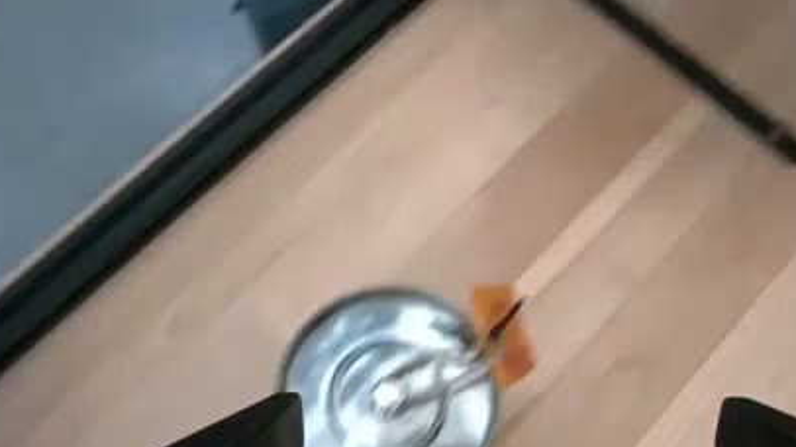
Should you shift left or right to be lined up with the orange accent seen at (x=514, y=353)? right
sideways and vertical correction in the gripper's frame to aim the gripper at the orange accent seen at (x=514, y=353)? right by 1.2cm, down by 3.4cm
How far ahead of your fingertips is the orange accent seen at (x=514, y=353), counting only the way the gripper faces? approximately 10.7cm
